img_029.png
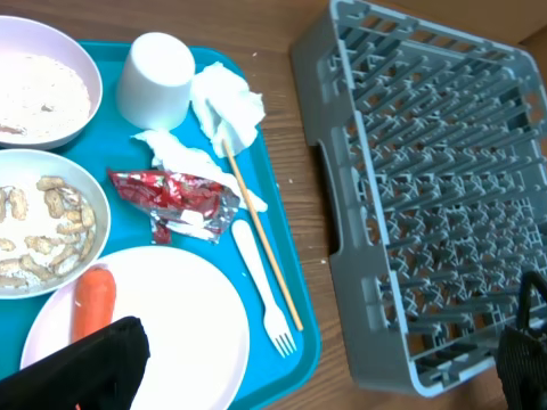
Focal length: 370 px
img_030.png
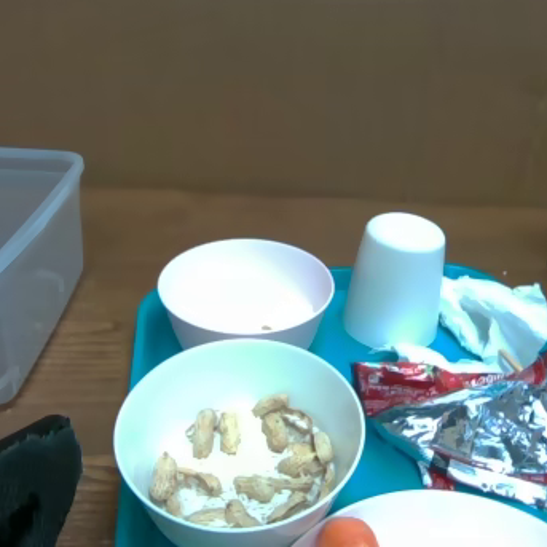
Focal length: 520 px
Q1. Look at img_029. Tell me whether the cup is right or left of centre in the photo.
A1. left

